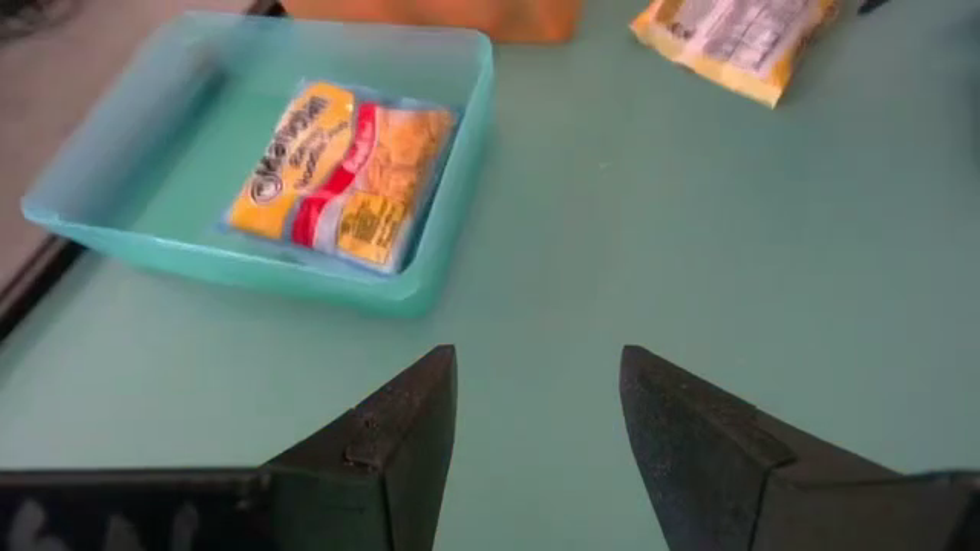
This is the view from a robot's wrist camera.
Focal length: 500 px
To check whether a tray fits between them, you run a ruler from the packet seen at [737, 40] toward the multicoloured pack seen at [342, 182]. Which way in the picture does it point, right or left?

left

Someone told to hand over the left one of the multicoloured pack and the packet seen at [737, 40], as seen in this photo, gives the multicoloured pack. Was that wrong?

no

